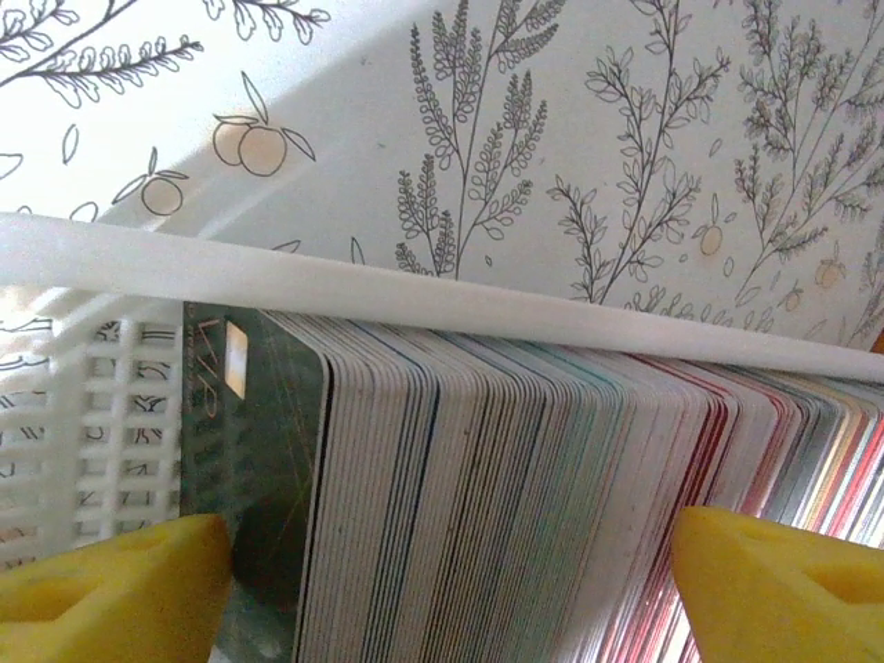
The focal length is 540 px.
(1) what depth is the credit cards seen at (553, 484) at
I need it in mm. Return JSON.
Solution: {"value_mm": 87}
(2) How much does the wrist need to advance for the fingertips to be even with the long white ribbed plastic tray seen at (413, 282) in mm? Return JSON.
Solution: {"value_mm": 7}
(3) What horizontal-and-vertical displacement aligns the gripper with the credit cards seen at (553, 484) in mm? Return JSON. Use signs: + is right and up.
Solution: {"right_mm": 16, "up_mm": 13}
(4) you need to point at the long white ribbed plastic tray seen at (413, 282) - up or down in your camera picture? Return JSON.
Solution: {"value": "up"}
